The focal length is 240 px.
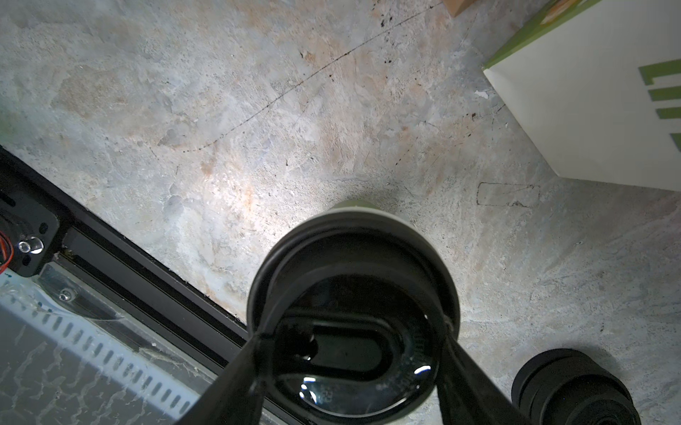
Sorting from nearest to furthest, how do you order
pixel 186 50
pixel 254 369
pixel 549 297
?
pixel 254 369
pixel 186 50
pixel 549 297

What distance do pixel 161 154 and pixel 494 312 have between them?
12.94 inches

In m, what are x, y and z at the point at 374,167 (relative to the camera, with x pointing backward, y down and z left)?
(-0.206, -0.033, -0.021)

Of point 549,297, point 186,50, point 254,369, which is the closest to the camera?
point 254,369

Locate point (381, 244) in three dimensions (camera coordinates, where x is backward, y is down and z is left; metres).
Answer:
(-0.090, 0.012, -0.012)

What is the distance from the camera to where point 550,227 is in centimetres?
21.4

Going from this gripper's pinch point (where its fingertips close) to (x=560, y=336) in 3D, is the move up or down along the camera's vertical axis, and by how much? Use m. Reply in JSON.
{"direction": "down", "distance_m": 0.066}

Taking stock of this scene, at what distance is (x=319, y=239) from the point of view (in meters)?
0.09

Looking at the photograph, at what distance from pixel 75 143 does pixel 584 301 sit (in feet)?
1.56

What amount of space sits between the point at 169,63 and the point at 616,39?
27.9 cm

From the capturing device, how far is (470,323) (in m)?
0.23

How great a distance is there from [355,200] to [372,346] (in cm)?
13.7

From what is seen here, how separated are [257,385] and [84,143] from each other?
0.832 feet

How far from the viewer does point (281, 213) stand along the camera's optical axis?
21.3 cm

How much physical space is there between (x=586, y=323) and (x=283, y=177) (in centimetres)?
31.2

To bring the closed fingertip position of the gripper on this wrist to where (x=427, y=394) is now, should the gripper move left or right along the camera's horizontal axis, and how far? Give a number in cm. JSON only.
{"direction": "right", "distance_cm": 2.5}

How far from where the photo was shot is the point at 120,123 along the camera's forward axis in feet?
0.66

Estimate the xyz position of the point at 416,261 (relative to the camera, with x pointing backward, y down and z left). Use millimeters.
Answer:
(-91, 18, -25)

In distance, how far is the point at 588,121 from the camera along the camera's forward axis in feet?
0.46

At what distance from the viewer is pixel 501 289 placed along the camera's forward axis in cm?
22.4

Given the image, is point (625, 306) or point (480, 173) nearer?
point (480, 173)

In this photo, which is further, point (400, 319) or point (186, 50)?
point (186, 50)

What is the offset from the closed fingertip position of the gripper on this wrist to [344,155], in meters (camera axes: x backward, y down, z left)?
(-0.110, -0.093, 0.004)

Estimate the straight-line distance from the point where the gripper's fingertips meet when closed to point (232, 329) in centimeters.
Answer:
18.9

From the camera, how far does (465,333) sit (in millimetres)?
232

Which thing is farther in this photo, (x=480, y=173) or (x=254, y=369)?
(x=480, y=173)

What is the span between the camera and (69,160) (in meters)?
0.21
